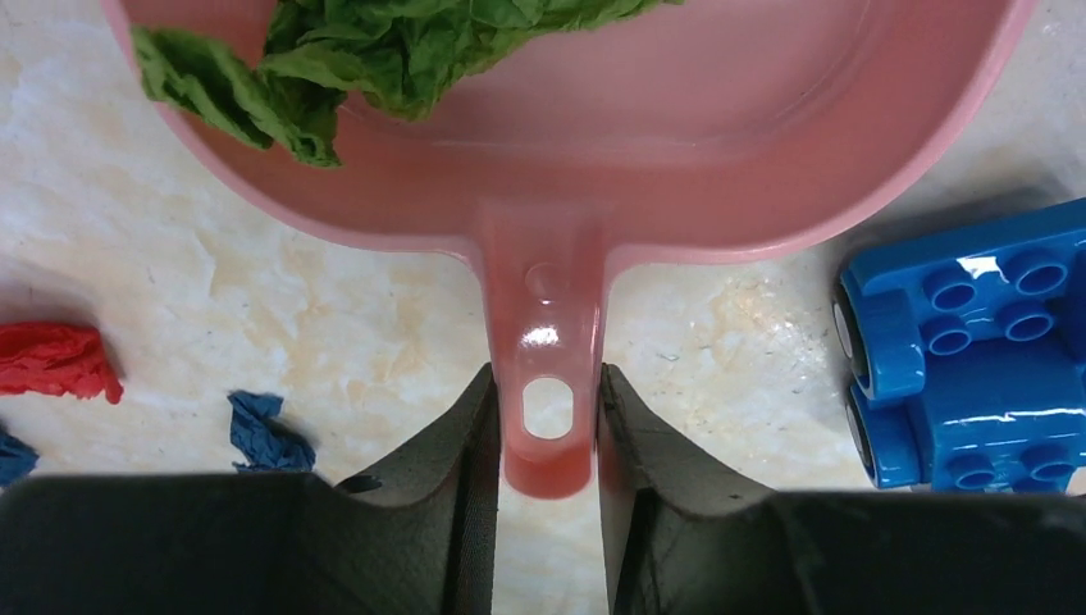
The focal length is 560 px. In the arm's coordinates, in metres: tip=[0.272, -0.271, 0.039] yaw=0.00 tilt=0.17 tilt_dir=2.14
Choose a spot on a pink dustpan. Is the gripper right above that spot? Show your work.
Pink dustpan: at (576, 130)
Going straight down, the gripper lands at: (552, 379)
Error right in the image ≈ 0.004 m
Error up in the image ≈ 0.061 m
Image right, in the arm's axes = (cos(yaw), sin(yaw)) = (cos(0.00), sin(0.00)) = (1.000, 0.000)
Image up, in the arm's axes = (-sin(yaw), cos(yaw)) = (0.000, 1.000)
Move = error right * image right + error up * image up = 0.004 * (1.000, 0.000) + 0.061 * (0.000, 1.000) = (0.004, 0.061) m
Goal = tip + move = (0.272, -0.271) + (0.004, 0.061) = (0.276, -0.210) m
Distance to move = sqrt(0.004^2 + 0.061^2) = 0.061 m
Lined up (within 0.02 m)? 0.061 >= 0.02, so no
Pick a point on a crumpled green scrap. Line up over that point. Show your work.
Crumpled green scrap: at (370, 46)
Going straight down, the gripper lands at: (552, 379)
Error right in the image ≈ -0.031 m
Error up in the image ≈ 0.084 m
Image right, in the arm's axes = (cos(yaw), sin(yaw)) = (cos(0.00), sin(0.00)) = (1.000, 0.000)
Image up, in the arm's axes = (-sin(yaw), cos(yaw)) = (0.000, 1.000)
Move = error right * image right + error up * image up = -0.031 * (1.000, 0.000) + 0.084 * (0.000, 1.000) = (-0.031, 0.084) m
Goal = tip + move = (0.272, -0.271) + (-0.031, 0.084) = (0.241, -0.187) m
Distance to move = sqrt((-0.031)^2 + 0.084^2) = 0.090 m
Lined up already (within 0.02 m)? 0.090 >= 0.02, so no
